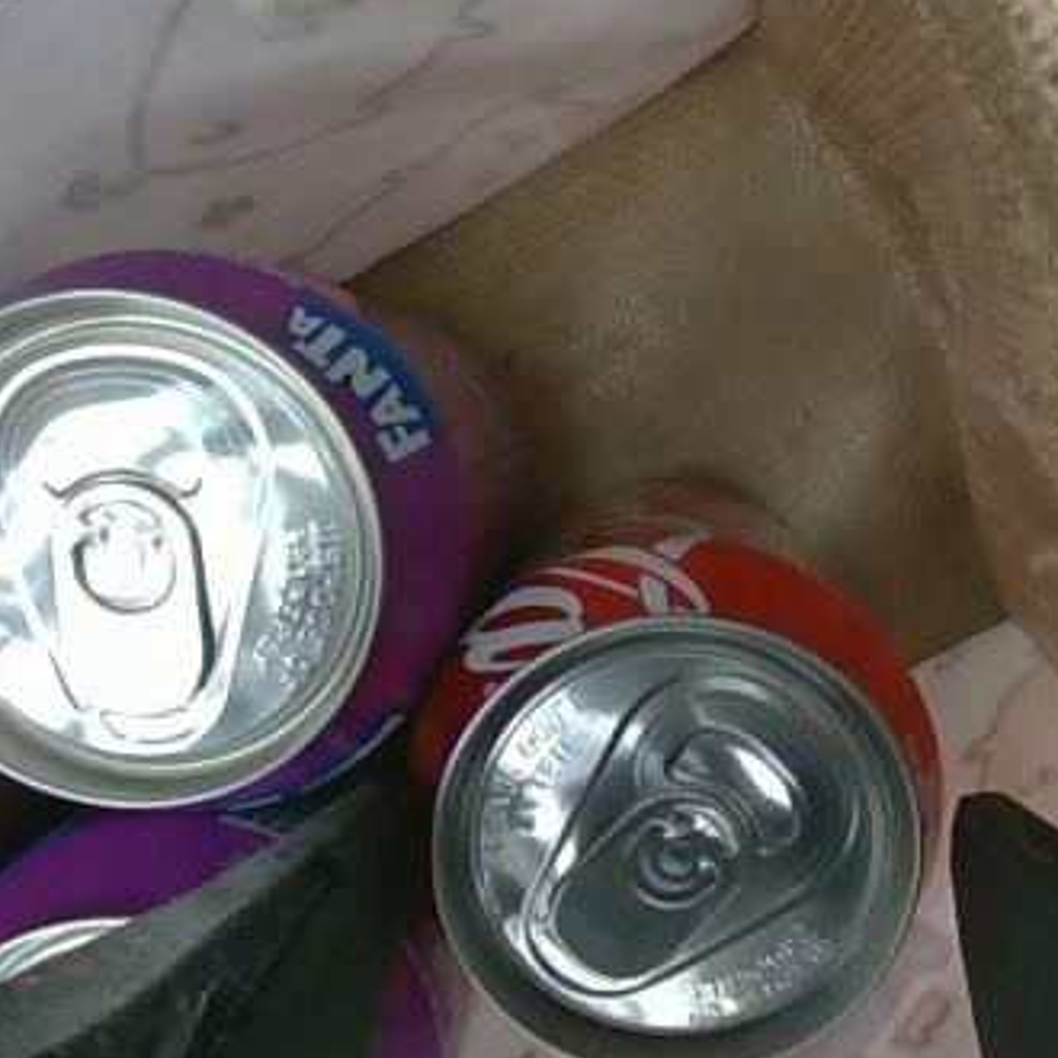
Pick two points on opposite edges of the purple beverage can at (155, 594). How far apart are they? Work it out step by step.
Physical span: about 6.0 cm
Edges: (86, 804), (263, 272)
Apparent span = sqrt((263 - 86)^2 + (804 - 272)^2) = 561 px
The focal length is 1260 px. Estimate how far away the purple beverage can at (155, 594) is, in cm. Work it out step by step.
Distance from the camera = focal length * physical span / apparent span = 1260 * 6.0 / 561 = 13.5 cm
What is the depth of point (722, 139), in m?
0.232
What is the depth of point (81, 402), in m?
0.127
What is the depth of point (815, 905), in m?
0.142
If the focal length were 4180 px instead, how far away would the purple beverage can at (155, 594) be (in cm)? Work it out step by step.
Distance from the camera = focal length * physical span / apparent span = 4180 * 6.0 / 561 = 44.7 cm
